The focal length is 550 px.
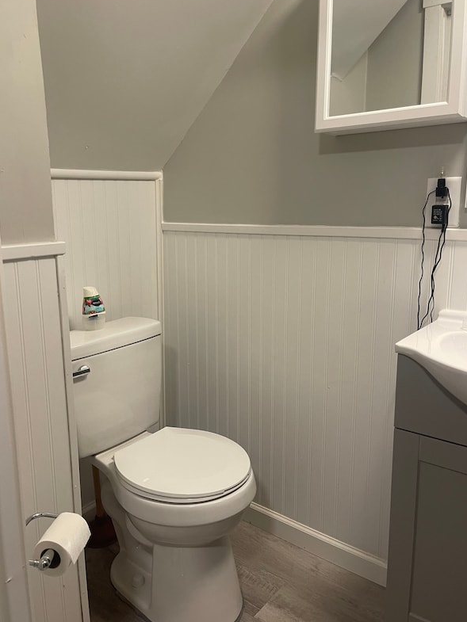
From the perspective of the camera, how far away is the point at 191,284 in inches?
85.3

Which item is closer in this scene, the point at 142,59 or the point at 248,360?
the point at 142,59

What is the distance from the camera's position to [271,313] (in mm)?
1943

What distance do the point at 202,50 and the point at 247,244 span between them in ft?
2.17

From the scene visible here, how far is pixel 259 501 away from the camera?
211 cm

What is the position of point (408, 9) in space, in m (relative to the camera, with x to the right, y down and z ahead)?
(0.47, -0.81, 1.47)

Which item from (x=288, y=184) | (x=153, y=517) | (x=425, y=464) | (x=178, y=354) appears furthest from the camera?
(x=178, y=354)

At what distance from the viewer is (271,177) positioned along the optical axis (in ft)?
6.14

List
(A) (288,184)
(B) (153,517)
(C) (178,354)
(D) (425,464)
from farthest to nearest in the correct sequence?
1. (C) (178,354)
2. (A) (288,184)
3. (B) (153,517)
4. (D) (425,464)

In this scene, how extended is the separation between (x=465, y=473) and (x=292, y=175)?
3.47 ft

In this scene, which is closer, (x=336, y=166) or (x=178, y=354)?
(x=336, y=166)

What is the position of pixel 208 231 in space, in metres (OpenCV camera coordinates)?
(-0.09, -0.30, 2.07)

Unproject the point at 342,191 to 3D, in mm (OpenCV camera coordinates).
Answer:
(339, -374, 1715)

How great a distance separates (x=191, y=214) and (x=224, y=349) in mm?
540

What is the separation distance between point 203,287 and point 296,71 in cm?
84

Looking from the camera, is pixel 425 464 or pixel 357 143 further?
pixel 357 143

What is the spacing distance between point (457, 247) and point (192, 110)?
1.07 meters

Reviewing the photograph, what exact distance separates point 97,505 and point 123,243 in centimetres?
98

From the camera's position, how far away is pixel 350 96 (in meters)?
1.54

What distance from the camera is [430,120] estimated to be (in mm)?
1422

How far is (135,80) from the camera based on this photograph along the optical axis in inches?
69.3

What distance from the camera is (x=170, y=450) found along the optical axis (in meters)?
1.71

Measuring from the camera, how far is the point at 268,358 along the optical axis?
1.99 m
